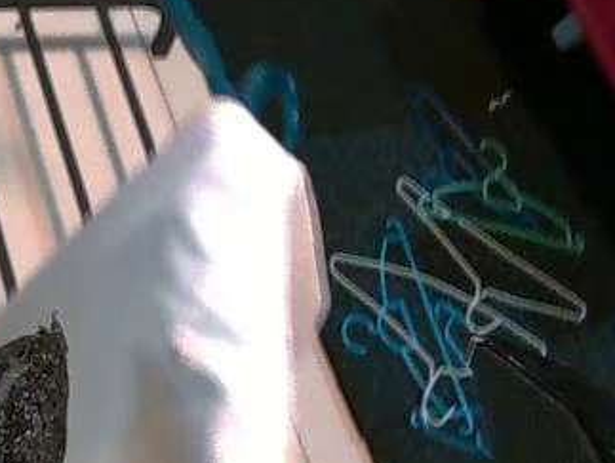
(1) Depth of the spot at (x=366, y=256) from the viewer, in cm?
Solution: 117.0 cm
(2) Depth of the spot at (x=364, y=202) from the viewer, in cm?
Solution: 120.9 cm
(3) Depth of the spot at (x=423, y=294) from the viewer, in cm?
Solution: 118.3 cm
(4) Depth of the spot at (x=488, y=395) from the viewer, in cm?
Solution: 10.7 cm
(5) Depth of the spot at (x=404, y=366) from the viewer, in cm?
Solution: 111.6 cm
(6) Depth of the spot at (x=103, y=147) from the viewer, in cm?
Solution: 105.3 cm
